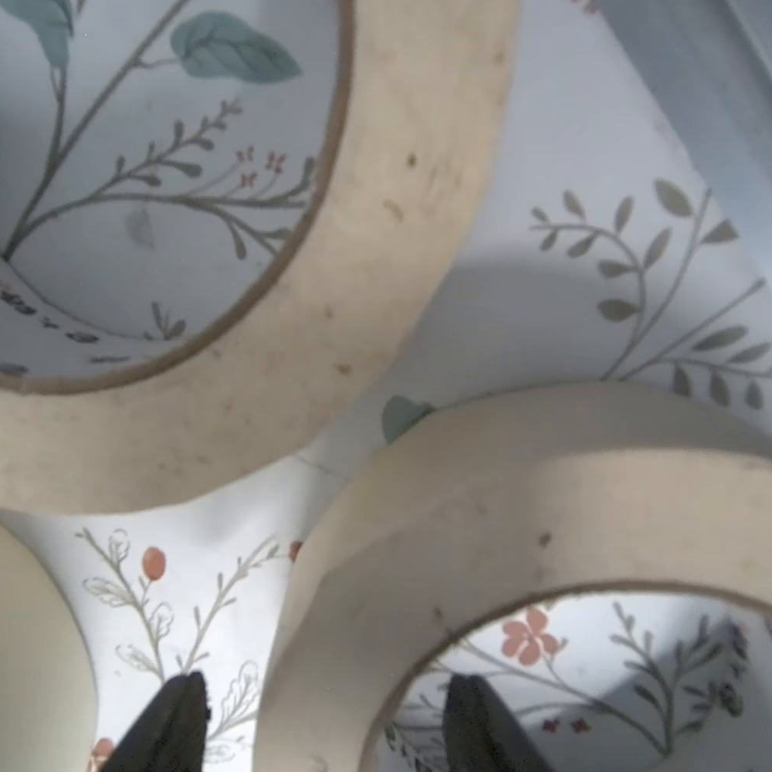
Query: Is my end effector aligned on the roll located at (x=748, y=758) inside 2 inches?
A. Yes B. No
Result: B
Query: For this image, determine the depth of the roll located at (x=748, y=758).
A. 4.1 inches B. 8.8 inches
Result: A
